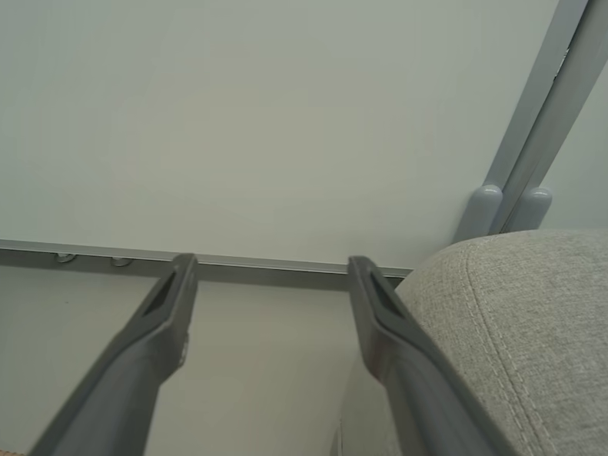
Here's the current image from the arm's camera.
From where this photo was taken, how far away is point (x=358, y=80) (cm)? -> 44.2 centimeters.
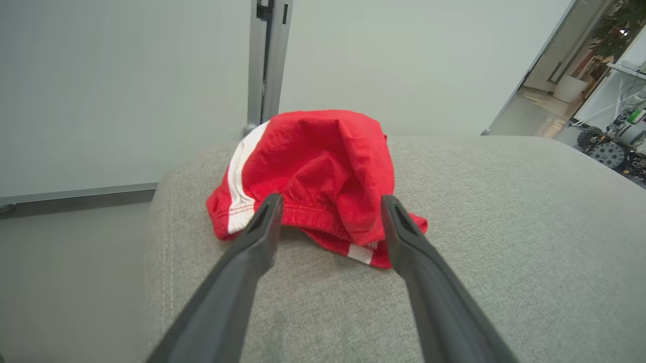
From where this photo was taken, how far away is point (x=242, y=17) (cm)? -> 47.1 centimeters.
